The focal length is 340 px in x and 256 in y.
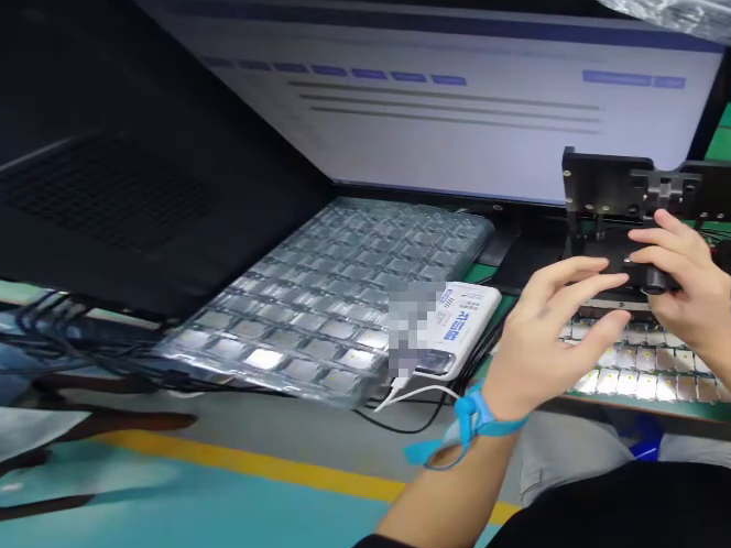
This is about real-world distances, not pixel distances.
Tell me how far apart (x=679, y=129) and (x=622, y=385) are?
344 millimetres

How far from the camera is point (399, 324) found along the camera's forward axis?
457mm

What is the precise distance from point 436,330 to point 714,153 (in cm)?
68.3

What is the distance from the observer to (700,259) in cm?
16.6

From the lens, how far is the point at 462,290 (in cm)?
44.1

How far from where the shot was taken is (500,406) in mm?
230

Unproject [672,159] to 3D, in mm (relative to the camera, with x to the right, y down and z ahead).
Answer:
(244, -148, 240)

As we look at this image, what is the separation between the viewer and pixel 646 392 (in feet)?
0.931

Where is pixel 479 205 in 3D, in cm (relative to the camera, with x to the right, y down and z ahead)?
(13.3, -13.3, 51.7)

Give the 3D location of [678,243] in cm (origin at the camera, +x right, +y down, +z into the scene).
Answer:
(18.7, -3.1, 17.7)

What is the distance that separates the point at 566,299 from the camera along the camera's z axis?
189 mm

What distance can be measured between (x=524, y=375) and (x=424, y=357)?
0.208 meters

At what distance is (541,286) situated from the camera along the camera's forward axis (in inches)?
8.47

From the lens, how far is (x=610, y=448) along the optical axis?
0.454 m

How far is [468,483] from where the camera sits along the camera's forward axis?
271mm

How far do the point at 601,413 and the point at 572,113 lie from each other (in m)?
0.631
